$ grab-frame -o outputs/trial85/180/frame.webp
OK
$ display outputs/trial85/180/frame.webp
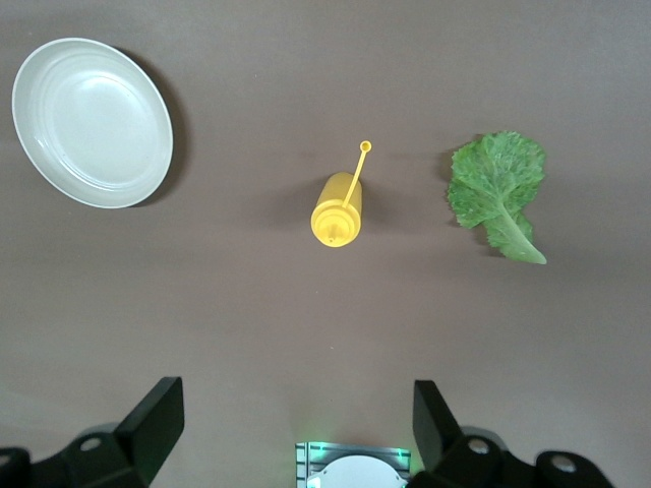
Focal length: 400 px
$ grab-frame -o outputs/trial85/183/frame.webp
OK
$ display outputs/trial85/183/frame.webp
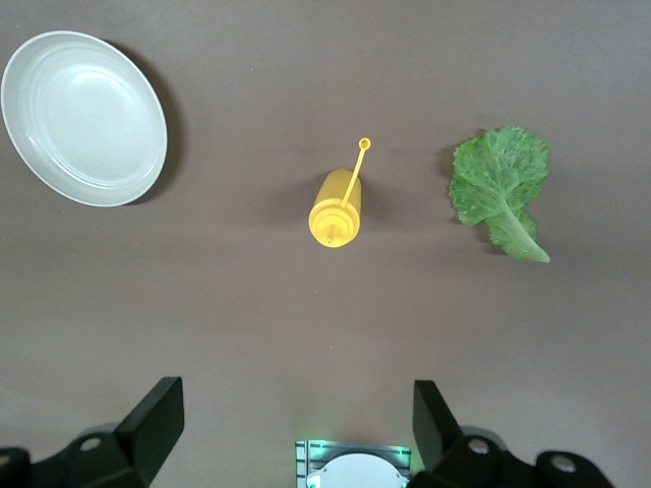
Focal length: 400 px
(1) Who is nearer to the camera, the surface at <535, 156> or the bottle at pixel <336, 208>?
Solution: The bottle at pixel <336, 208>.
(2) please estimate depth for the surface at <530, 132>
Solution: 449mm.
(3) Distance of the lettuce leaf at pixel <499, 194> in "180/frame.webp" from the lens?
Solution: 464mm.
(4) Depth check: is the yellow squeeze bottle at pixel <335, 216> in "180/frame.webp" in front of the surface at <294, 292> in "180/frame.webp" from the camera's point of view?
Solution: Yes.
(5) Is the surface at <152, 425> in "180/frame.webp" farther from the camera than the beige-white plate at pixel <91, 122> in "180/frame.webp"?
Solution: No.
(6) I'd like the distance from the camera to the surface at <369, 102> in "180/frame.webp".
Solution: 461mm.
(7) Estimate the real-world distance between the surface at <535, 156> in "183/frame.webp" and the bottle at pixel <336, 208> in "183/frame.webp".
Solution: 260mm.
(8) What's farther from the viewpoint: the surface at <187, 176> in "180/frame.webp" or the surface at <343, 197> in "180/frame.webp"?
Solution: The surface at <187, 176> in "180/frame.webp".
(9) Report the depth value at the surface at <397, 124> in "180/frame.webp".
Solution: 468mm.
